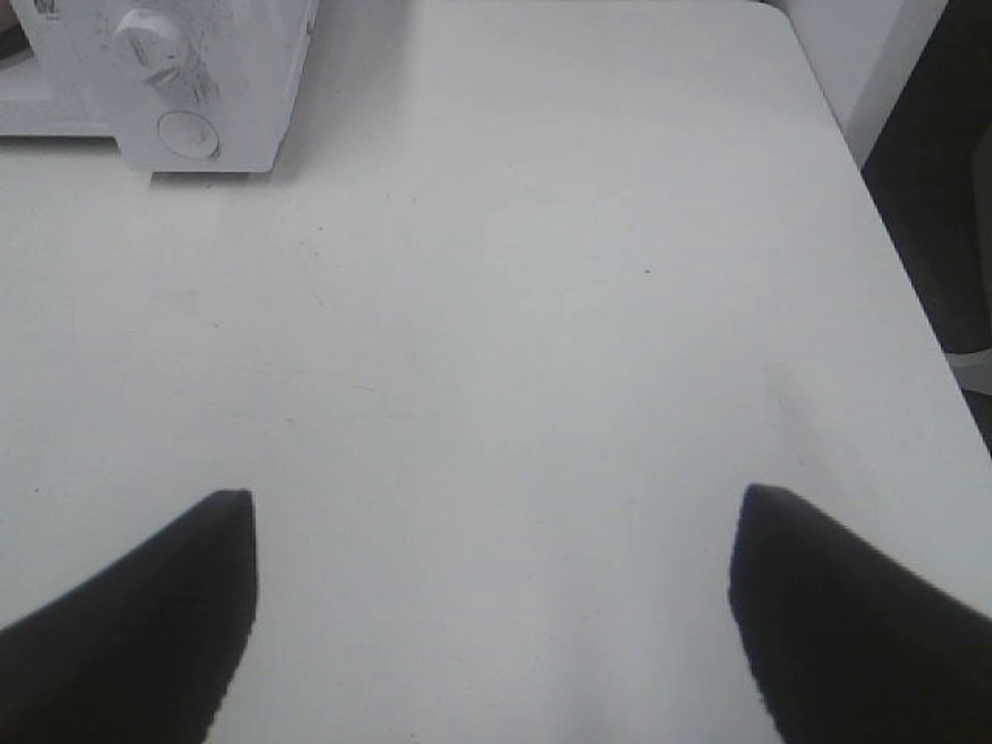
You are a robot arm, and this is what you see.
If we cropped this photo down to only its right half, would the round button located at (188, 132) still be in it? -> no
When listing objects in order starting from the image's left edge, does the round button located at (188, 132) come before or after the gripper? -> before
